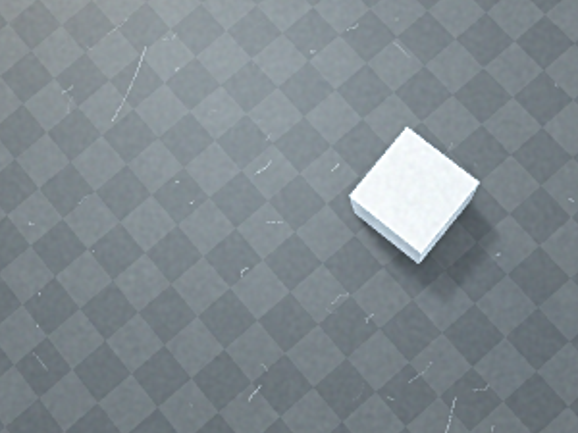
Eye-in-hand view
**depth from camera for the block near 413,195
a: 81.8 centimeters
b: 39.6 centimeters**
b

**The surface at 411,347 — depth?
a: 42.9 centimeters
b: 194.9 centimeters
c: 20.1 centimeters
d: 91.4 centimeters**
a

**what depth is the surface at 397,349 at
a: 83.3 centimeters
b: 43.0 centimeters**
b

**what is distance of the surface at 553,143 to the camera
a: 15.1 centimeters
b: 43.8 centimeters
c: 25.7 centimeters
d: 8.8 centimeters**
b

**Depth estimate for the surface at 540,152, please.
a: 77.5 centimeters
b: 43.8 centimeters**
b

